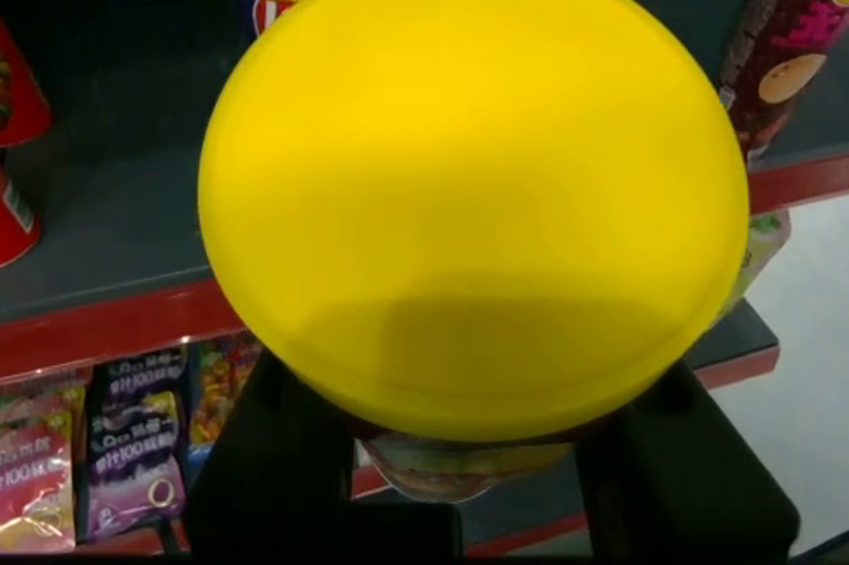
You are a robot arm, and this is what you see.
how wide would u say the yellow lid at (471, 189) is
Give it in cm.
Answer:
5.8cm
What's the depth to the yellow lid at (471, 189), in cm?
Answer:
6.0cm
